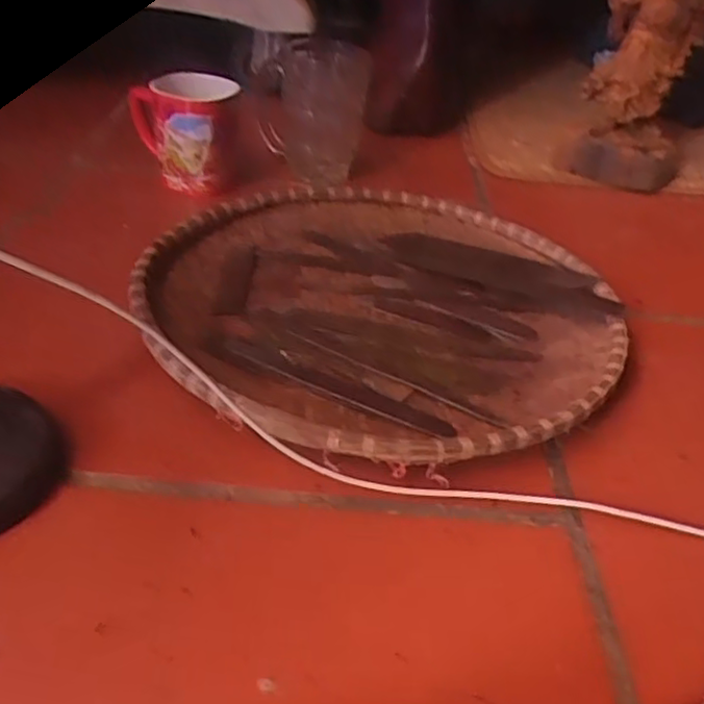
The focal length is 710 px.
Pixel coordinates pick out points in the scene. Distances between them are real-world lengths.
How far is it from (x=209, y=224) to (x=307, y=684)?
38.9 centimetres

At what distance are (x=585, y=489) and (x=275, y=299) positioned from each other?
258mm

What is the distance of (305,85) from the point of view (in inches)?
27.44

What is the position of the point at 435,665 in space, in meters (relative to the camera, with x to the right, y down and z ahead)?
(0.037, 0.137, 0.311)

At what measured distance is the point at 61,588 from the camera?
1.050ft

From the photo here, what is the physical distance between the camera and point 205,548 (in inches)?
13.71

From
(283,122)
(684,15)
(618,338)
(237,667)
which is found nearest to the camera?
(237,667)

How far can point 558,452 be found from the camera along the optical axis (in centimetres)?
42.7

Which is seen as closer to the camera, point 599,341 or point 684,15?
point 599,341

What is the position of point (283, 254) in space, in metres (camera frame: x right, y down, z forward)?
(-0.057, -0.081, 0.591)

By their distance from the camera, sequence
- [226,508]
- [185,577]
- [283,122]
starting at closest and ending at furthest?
[185,577], [226,508], [283,122]

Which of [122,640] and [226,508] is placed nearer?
[122,640]

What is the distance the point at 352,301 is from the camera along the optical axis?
1.771 ft

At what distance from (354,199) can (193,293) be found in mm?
215

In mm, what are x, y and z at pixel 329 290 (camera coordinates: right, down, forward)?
(-17, -48, 552)

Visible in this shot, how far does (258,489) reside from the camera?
1.264 ft

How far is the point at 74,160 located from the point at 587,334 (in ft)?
1.739

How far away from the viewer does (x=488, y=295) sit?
556 millimetres

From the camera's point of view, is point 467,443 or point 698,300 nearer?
point 467,443

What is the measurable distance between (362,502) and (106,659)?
146 mm

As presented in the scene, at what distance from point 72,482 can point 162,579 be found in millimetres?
81

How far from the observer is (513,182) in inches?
30.12

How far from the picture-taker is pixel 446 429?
0.424m
